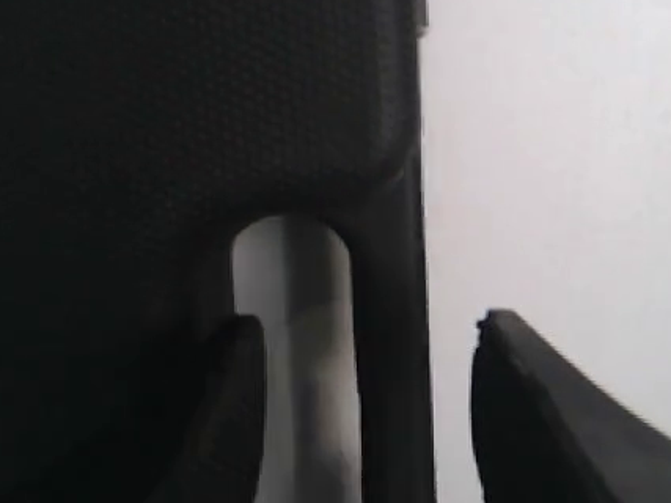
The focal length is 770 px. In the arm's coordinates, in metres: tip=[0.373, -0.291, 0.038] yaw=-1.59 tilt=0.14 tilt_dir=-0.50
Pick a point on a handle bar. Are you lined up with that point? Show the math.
Handle bar: pixel (399, 403)
Where the gripper would land: (370, 380)
Error right in the image ≈ 0.004 m
Error up in the image ≈ -0.004 m
Image right, in the arm's axes = (cos(yaw), sin(yaw)) = (cos(-1.59), sin(-1.59)) = (-0.019, -1.000)
Image up, in the arm's axes = (-sin(yaw), cos(yaw)) = (1.000, -0.019)
Move = error right × image right + error up × image up = 0.004 × (-0.019, -1.000) + (-0.004) × (1.000, -0.019) = (-0.004, -0.004) m
Target = tip + move = (0.373, -0.291) + (-0.004, -0.004) = (0.369, -0.295) m
Length of the move = √((-0.004)² + (-0.004)²) = 0.006 m
Lined up (within 0.02 m)? 0.006 < 0.02, so yes
